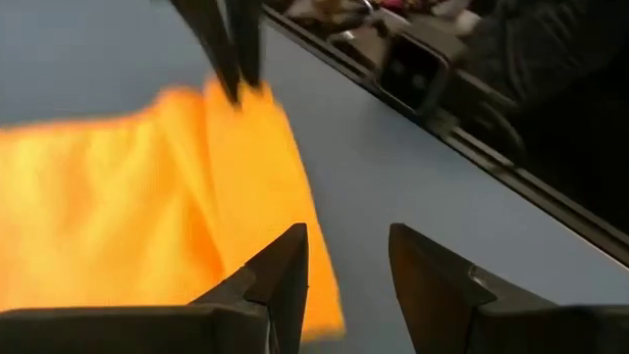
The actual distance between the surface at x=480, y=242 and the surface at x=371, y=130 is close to 0.099 meters.
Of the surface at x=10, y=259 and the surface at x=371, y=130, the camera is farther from the surface at x=371, y=130.
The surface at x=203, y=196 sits 0.178 meters from the camera.
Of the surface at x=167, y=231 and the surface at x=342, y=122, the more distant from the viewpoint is the surface at x=342, y=122.
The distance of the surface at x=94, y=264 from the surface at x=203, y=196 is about 0.058 meters.
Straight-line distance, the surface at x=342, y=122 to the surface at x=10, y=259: 0.192 meters.
